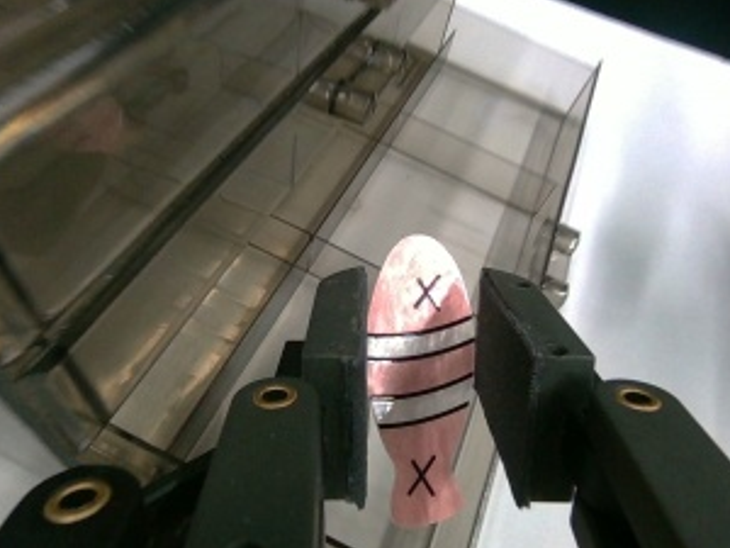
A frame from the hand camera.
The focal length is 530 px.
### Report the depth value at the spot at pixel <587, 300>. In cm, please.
It's roughly 18.6 centimeters from the lens.

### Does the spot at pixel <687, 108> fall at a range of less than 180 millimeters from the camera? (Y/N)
N.

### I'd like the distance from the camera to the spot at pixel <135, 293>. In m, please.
Approximately 0.087 meters.

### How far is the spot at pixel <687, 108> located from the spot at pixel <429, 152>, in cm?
Close to 15.9 centimeters.

